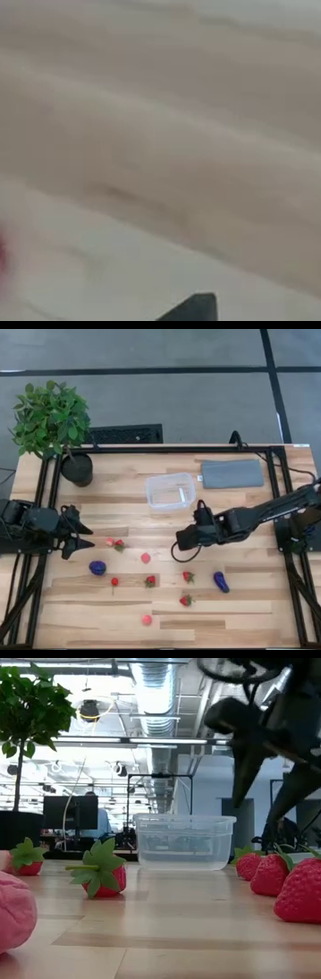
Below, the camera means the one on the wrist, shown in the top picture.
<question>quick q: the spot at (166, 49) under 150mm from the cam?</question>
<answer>no</answer>
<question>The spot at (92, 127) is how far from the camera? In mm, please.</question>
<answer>I'd say 227mm.</answer>
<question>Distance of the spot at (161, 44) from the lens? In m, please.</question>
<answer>Looks like 0.212m.</answer>
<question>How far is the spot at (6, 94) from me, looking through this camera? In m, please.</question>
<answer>It's about 0.249m away.</answer>
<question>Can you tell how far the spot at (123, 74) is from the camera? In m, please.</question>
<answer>It's 0.220m away.</answer>
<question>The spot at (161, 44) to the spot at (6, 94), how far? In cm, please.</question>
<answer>Roughly 7.1cm.</answer>
